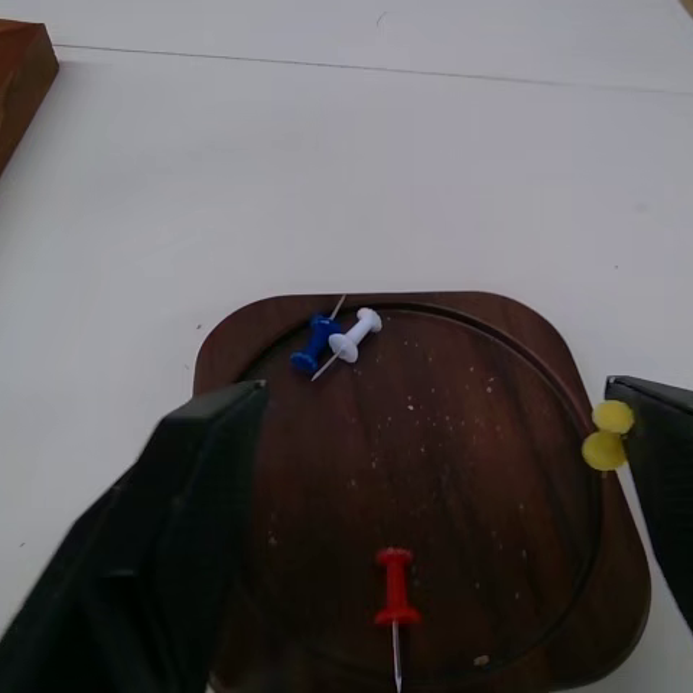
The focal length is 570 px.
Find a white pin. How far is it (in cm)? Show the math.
Pixel: (344, 345)
Edge pixels: (311, 380), (377, 314)
Apparent size = √((377 - 311)² + (380 - 314)²) = 93 px
Real size ≈ 2.6 cm
Distance = focal length × real size / apparent size = 570 × 2.6 / 93 = 15.9 cm
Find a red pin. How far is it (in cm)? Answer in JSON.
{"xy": [397, 612], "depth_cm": 11.1}
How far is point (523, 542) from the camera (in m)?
0.127
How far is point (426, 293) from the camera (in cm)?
16.3
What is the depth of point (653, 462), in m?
0.087
